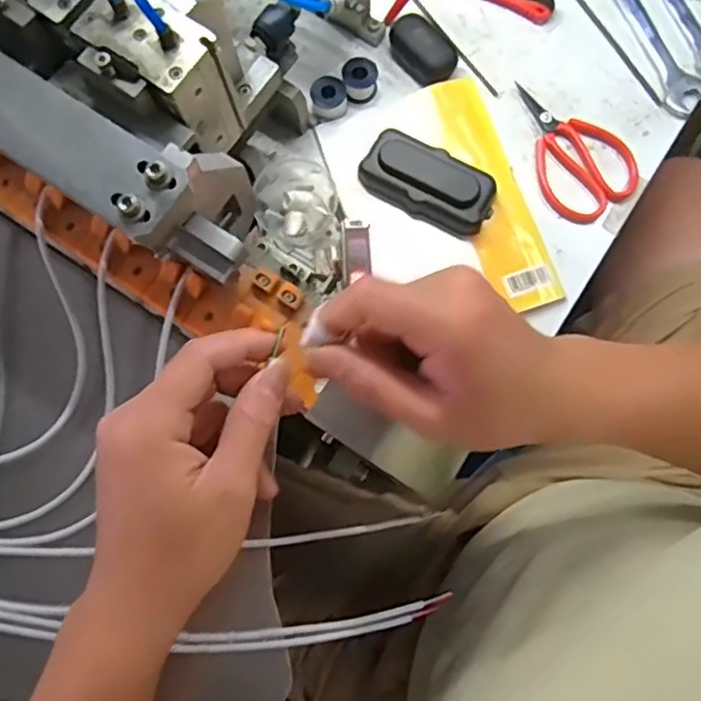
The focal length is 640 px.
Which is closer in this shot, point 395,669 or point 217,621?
point 217,621

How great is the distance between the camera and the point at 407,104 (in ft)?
1.737

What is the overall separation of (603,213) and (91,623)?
1.482ft

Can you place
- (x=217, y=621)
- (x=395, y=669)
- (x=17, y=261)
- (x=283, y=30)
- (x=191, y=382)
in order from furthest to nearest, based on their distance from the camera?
(x=395, y=669)
(x=283, y=30)
(x=17, y=261)
(x=217, y=621)
(x=191, y=382)

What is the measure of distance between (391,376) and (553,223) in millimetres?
298

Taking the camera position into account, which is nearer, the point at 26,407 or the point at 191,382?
the point at 191,382

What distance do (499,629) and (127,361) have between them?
25.6 centimetres

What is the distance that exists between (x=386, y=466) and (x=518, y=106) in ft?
1.128

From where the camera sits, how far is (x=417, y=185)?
0.488 meters

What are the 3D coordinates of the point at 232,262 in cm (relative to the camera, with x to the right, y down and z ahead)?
(-6.2, -4.8, 33.8)

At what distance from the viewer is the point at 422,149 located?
1.618ft

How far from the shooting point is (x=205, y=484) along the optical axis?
0.268 meters

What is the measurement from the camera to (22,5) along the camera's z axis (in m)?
0.342

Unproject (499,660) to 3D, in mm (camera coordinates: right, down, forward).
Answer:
(73, 150, 317)

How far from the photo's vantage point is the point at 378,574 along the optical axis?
1.805 feet

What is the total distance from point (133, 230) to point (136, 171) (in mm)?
29

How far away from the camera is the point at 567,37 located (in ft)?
1.768

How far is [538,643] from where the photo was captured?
307 mm

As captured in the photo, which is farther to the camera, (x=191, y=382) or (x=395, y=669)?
(x=395, y=669)

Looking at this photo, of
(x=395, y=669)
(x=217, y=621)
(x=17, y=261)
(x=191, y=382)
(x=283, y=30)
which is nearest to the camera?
(x=191, y=382)

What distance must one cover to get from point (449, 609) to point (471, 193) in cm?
30.1

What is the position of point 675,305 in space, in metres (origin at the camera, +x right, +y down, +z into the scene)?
(0.297, -0.043, 0.572)

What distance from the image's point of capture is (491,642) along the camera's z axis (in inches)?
13.35
